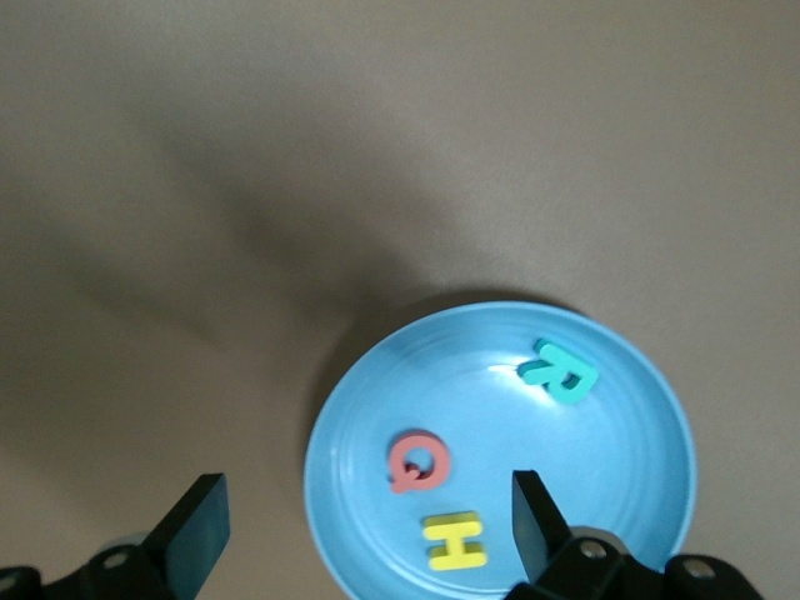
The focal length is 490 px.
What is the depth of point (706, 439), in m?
0.264
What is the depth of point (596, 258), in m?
0.248
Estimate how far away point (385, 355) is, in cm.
23.9
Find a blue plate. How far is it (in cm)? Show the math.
Location: (613, 453)
Edges: (306, 483), (683, 415)
Apparent size = √((683 − 306)² + (483 − 415)²) = 383 px
True size ≈ 19.2 cm
Depth = focal length × true size ÷ apparent size = 490 × 19.2 ÷ 383 = 24.6 cm
